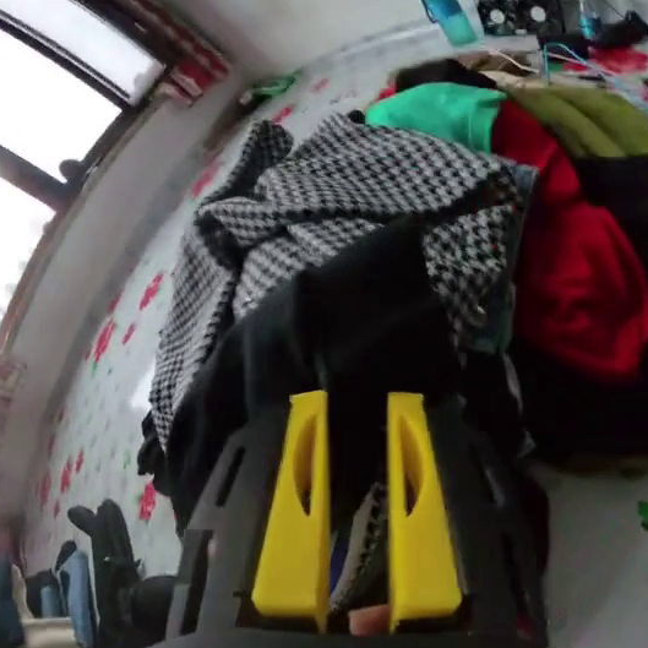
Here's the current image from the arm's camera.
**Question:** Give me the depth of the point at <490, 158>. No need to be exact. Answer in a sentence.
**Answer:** The z-distance from the camera to the point at <490, 158> is 0.26m.

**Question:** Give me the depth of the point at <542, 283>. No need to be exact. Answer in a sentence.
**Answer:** The z-distance from the camera to the point at <542, 283> is 0.24m.

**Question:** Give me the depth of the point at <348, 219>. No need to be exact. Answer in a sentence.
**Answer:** The z-distance from the camera to the point at <348, 219> is 0.29m.

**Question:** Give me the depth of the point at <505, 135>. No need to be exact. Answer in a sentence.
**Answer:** The z-distance from the camera to the point at <505, 135> is 0.32m.

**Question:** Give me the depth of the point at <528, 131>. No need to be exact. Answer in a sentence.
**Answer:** The z-distance from the camera to the point at <528, 131> is 0.32m.

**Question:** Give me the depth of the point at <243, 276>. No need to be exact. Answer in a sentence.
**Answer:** The z-distance from the camera to the point at <243, 276> is 0.34m.

